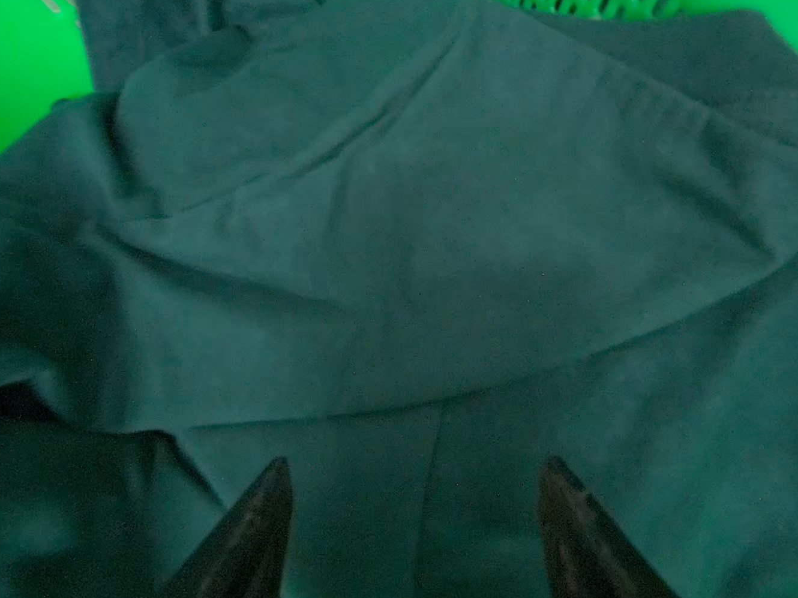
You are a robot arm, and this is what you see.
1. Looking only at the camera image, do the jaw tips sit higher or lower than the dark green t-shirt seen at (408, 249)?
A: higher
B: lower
B
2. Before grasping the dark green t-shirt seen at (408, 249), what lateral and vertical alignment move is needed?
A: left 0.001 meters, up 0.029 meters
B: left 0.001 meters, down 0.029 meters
A
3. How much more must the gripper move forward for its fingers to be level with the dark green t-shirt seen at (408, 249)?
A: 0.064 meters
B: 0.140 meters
A
